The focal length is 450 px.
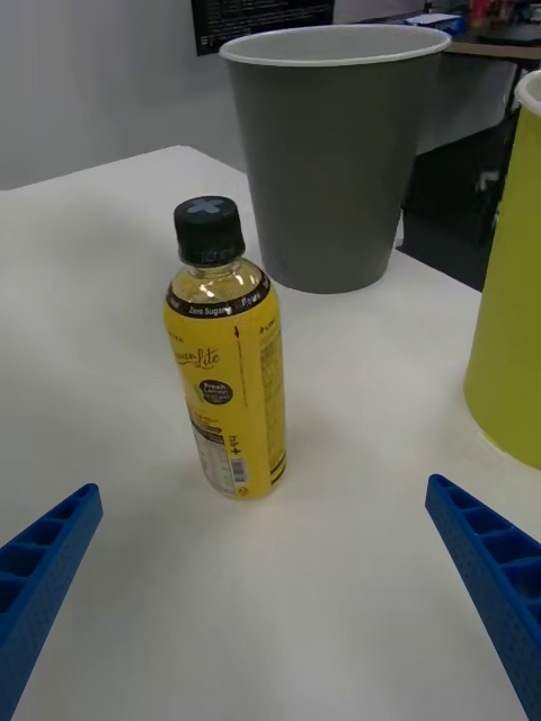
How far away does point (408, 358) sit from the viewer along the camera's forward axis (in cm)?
42.1

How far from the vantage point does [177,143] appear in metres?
1.77

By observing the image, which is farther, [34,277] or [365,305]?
[34,277]

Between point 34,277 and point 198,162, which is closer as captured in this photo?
point 34,277

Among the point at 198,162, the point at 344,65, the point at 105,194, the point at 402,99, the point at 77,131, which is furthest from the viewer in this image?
the point at 77,131

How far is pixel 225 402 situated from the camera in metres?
0.25

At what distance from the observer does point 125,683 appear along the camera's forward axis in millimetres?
238

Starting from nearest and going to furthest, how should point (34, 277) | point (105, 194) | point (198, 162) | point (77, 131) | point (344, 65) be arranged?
point (344, 65), point (34, 277), point (105, 194), point (198, 162), point (77, 131)

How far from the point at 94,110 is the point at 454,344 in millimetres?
1601

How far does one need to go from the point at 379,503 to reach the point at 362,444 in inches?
2.04

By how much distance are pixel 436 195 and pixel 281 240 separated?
227.7 cm

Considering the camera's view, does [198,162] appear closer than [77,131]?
Yes

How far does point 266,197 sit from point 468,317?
244 millimetres

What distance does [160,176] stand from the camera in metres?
0.80

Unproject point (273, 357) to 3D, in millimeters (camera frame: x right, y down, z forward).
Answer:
(4, -3, 246)

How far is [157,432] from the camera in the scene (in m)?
0.37

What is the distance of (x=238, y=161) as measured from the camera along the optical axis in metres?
2.00

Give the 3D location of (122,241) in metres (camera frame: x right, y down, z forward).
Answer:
(-0.204, -0.174, 0.630)

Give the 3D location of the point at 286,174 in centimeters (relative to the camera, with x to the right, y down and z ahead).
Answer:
(2.0, -17.9, 41.6)

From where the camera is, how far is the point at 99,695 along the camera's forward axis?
0.23 metres

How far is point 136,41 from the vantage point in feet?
4.90

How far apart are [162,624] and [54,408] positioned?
8.56 inches

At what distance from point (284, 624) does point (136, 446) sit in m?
0.18
